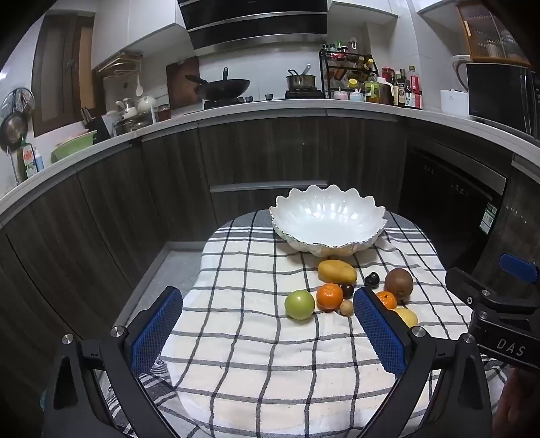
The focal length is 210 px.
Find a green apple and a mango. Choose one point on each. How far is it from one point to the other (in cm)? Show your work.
Green apple: at (299, 302), depth ≈ 29.6 cm
Mango: at (332, 271), depth ≈ 35.9 cm
Difference in the image plane ≈ 7.8 cm
Depth difference = 35.9 - 29.6 = 6.3 cm
Total distance = sqrt(difference in the image plane^2 + depth difference^2) = sqrt(7.8^2 + 6.3^2) = 10.0 cm
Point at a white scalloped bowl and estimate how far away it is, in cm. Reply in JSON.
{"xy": [323, 222], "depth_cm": 54.5}
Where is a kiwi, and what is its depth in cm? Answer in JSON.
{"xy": [398, 282], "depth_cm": 29.5}
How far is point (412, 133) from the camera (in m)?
0.684
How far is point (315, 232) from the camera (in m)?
0.510
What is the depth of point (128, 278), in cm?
85.5
